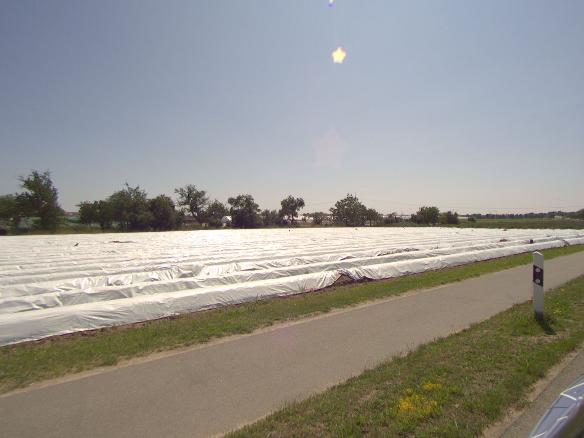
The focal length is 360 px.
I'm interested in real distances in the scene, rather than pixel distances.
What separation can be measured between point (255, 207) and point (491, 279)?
68.1 meters

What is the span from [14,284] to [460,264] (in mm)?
17304

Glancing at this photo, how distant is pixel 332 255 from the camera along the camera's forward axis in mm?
18198

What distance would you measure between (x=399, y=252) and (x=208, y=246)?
1351cm

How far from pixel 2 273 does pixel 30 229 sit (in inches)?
2236

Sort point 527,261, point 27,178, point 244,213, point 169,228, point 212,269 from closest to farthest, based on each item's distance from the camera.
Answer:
point 212,269 → point 527,261 → point 27,178 → point 169,228 → point 244,213

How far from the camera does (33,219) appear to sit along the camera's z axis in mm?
60442

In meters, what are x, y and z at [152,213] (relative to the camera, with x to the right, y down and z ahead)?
(-25.35, -0.92, 64.76)

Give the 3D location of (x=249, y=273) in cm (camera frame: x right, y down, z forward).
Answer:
(-142, 175, 1198)

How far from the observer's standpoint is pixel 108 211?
59828 mm

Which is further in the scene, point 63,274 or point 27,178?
point 27,178

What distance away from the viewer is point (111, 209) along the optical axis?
6016cm

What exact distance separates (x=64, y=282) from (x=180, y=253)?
8.84 m

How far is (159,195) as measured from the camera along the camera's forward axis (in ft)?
219

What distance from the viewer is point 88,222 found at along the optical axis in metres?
58.2

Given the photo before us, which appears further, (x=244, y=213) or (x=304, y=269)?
(x=244, y=213)

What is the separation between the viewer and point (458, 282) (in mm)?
10939

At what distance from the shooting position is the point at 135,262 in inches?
622

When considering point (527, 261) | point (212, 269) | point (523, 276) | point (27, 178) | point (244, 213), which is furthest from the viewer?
point (244, 213)

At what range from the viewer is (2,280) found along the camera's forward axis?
11.1 metres

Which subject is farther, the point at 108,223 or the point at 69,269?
the point at 108,223

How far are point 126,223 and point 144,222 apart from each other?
16.7ft

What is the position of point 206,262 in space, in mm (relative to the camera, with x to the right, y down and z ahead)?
(-3731, 1803, 15662)
